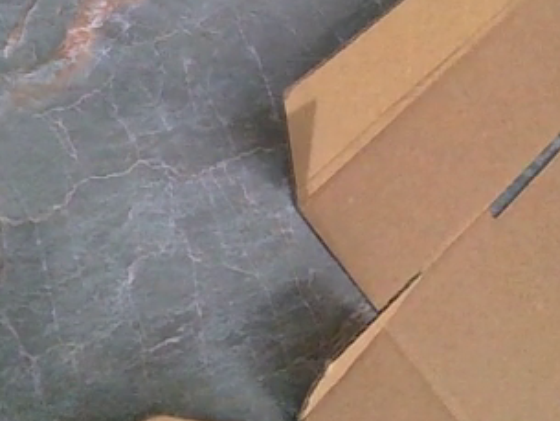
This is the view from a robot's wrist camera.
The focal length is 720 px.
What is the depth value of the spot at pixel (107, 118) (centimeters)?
18.4 centimeters
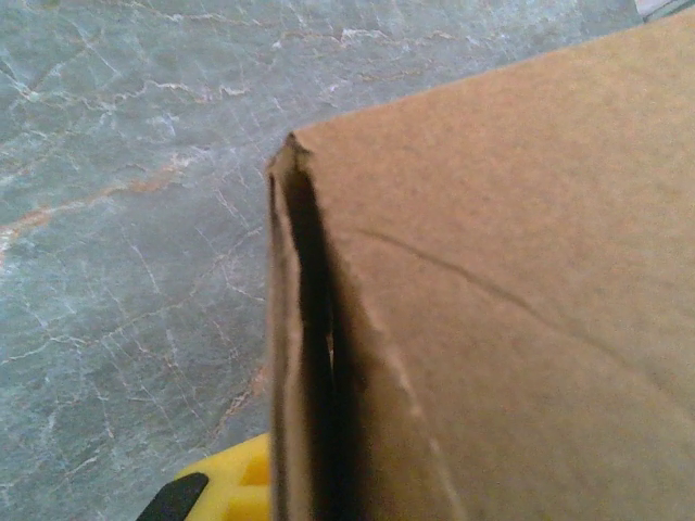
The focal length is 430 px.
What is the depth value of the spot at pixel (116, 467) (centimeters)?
15.9 centimeters
